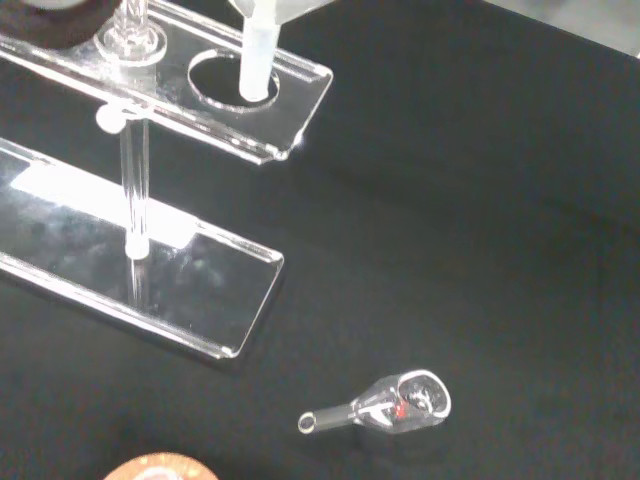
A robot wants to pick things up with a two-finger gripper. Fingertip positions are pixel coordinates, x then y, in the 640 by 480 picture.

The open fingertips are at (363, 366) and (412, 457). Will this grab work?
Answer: Yes

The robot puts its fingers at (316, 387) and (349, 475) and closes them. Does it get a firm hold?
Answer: No

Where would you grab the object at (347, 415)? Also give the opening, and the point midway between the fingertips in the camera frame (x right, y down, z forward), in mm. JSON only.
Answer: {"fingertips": [[369, 371], [393, 451]], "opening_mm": 56, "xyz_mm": [39, 113, 410]}

